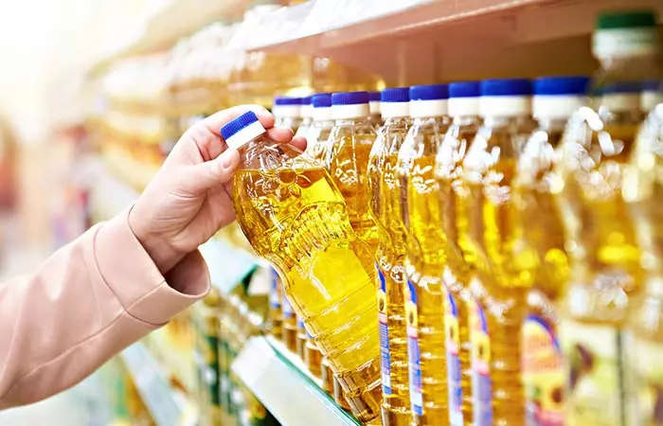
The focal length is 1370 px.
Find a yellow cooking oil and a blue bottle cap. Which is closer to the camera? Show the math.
Yellow cooking oil: at (353, 160), depth: about 121.1 cm
Blue bottle cap: at (562, 85), depth: about 83.8 cm
Compare the depths: 83.8 < 121.1
Answer: blue bottle cap
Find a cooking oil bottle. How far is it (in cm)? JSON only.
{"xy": [425, 255], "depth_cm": 101.5}
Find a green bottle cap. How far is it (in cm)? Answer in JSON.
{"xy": [626, 20], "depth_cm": 79.1}
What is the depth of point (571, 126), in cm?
82.6
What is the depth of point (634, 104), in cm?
80.6
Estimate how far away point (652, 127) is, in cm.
78.4
